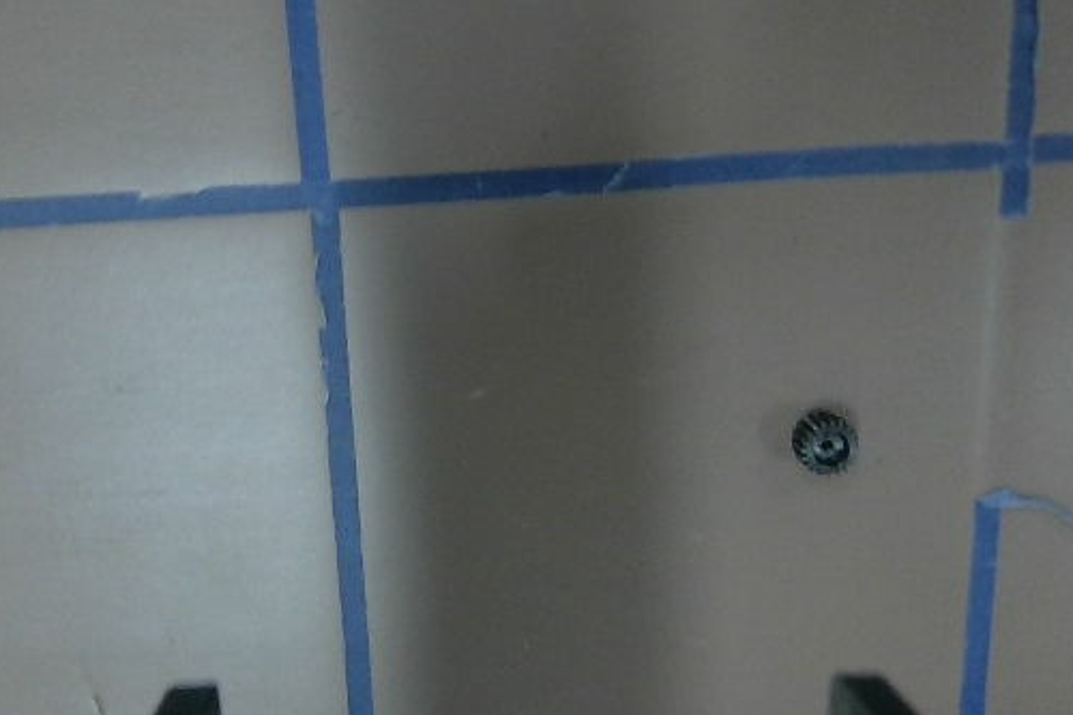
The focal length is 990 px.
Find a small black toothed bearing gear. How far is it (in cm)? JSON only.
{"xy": [825, 436], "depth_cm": 36.3}
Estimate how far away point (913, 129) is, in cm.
34.2
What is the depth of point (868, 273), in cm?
35.4
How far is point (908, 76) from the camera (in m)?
0.338
